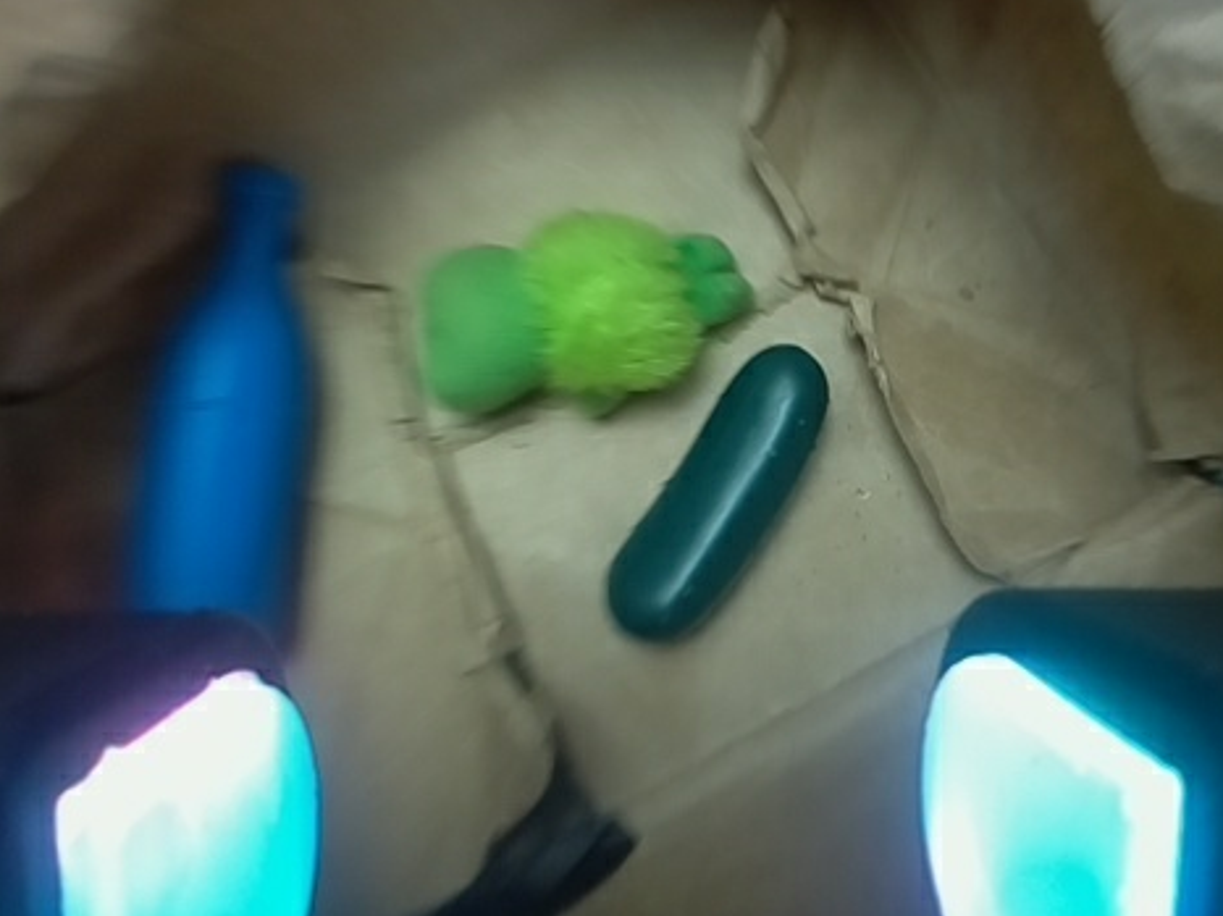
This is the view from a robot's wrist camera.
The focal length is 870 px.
If the image were spun a whole turn in its own plane, would the plush toy lie to the right or left of the blue plastic bottle at 227,447? -> Right
To stop the plush toy from being pushed sideways into the blue plastic bottle at 227,447, which side of the plush toy should a stopper go on, right or left, as the camera sees it? -> Left
